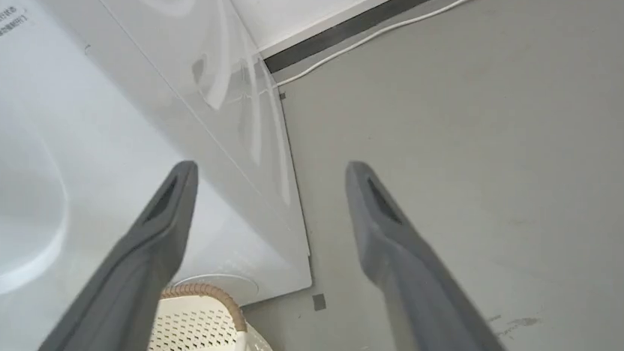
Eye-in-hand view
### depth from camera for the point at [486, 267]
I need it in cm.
46.9

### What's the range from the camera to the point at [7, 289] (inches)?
15.1

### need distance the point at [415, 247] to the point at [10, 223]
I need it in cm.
40.5

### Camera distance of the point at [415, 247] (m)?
0.084

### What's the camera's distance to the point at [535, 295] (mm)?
437

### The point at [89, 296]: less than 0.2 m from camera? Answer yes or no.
yes

